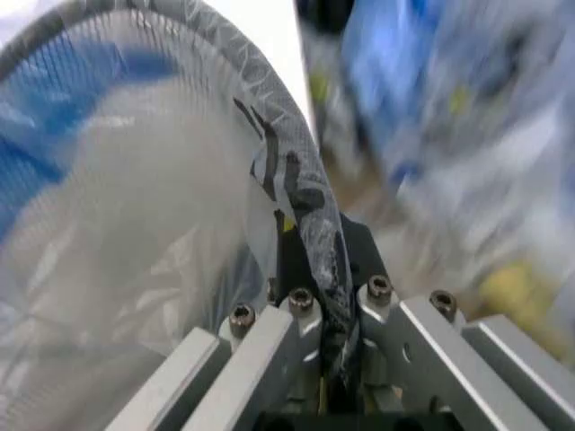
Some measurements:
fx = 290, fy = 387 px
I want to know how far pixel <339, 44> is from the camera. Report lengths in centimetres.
65.5 cm.
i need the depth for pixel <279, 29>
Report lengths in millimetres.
382 mm.
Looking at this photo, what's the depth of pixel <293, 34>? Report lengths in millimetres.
393 mm.
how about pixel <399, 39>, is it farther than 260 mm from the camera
Yep.
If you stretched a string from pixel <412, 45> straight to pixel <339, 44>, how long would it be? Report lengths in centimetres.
16.4 cm.
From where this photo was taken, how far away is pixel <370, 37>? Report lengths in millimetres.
599 mm.
